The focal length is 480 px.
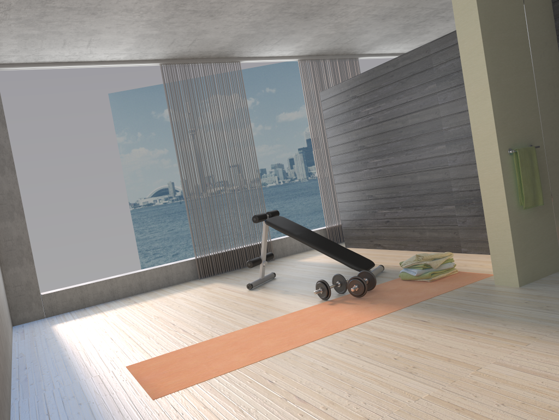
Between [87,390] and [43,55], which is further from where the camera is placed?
[43,55]

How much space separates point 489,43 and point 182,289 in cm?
403

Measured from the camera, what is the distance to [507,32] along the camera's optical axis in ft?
11.4

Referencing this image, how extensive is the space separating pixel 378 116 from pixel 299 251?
2290 mm

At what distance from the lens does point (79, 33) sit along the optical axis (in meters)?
4.67

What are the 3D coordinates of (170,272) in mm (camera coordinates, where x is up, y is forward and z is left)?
(-772, 6030, 1363)

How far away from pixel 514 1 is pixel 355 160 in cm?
287

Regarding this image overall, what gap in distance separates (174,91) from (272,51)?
1421mm

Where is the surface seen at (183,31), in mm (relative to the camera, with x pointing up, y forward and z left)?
(1877, 5115, 1018)

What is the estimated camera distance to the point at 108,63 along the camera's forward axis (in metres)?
5.66

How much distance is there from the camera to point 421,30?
6.71 metres

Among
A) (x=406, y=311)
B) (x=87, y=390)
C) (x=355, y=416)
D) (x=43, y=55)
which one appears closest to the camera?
(x=355, y=416)

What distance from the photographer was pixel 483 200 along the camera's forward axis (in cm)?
355

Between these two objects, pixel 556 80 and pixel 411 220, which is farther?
pixel 411 220

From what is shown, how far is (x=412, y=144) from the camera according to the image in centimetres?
525

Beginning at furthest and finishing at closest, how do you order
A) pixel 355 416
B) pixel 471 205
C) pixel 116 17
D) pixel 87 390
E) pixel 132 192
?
1. pixel 132 192
2. pixel 471 205
3. pixel 116 17
4. pixel 87 390
5. pixel 355 416

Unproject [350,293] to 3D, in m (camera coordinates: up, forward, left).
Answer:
(-0.70, 4.06, -0.59)

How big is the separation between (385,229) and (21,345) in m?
4.04

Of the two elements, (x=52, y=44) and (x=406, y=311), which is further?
(x=52, y=44)

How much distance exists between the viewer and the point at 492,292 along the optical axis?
11.2ft

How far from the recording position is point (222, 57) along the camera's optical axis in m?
6.30

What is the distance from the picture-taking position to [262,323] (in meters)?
3.63

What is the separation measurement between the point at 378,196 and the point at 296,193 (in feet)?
98.3
